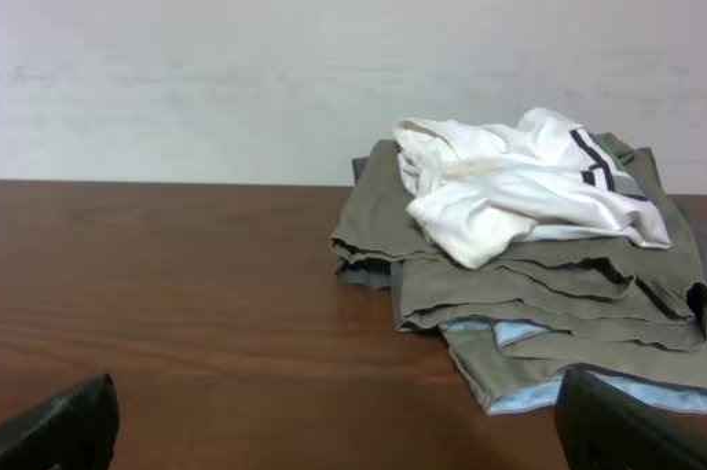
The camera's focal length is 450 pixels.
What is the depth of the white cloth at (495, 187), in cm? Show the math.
True size ≈ 17.8 cm
Edge pixels: (416, 195), (626, 174)
Apparent size = √((626 - 416)² + (195 - 174)²) = 211 px
Depth = focal length · true size / apparent size = 450 · 17.8 / 211 = 38.0 cm
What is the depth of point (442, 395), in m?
0.31
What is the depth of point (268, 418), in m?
0.29
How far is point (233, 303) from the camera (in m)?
0.40
